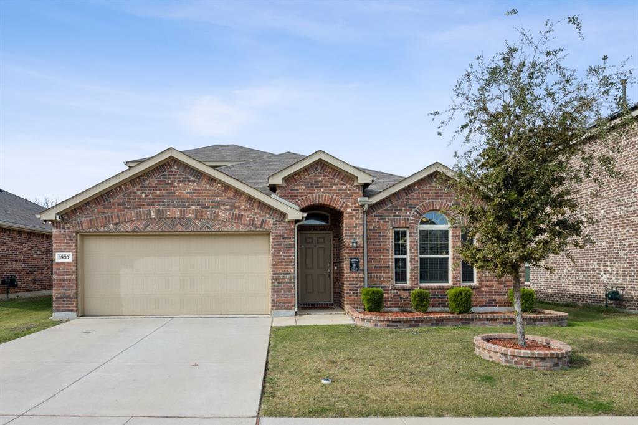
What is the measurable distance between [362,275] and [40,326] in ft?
26.8

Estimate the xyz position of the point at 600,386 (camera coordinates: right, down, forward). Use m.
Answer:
(3.91, 2.42, 6.91)

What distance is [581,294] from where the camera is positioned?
55.5ft

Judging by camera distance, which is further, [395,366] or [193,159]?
[193,159]

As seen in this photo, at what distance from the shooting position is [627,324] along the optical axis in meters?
12.6

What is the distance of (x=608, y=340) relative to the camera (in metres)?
10.2

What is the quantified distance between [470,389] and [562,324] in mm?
6681

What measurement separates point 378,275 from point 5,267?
549 inches

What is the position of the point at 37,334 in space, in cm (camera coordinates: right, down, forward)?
(-614, 266, 1088)

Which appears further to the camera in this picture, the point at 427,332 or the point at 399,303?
the point at 399,303

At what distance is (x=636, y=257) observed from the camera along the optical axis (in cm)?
1438

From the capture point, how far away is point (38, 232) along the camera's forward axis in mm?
20203

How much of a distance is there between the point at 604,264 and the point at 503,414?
1218cm

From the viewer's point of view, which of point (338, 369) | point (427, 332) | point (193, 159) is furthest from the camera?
point (193, 159)

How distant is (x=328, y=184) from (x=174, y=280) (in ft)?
16.3

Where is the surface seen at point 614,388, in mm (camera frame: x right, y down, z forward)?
(4036, 2408, 6812)

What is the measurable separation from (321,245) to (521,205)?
7917 mm

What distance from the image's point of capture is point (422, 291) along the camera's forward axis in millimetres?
13094

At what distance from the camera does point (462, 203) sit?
9203 mm

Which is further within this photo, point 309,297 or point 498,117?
point 309,297

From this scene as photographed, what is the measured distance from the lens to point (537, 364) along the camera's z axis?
7.77 meters

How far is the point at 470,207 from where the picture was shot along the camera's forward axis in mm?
8867

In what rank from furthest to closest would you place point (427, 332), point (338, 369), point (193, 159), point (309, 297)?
point (309, 297) → point (193, 159) → point (427, 332) → point (338, 369)
